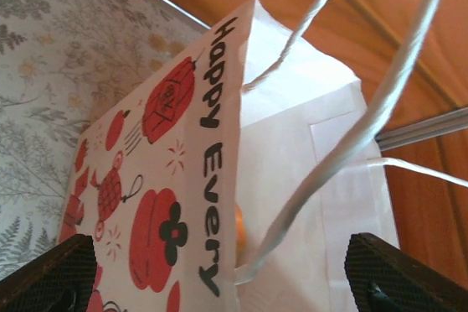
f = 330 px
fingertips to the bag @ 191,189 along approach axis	0.06 m.
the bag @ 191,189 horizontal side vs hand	Left.
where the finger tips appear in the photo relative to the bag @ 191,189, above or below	Below.
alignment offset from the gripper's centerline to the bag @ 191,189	Left by 0.01 m / down by 0.02 m.
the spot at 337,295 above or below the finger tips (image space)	Below.
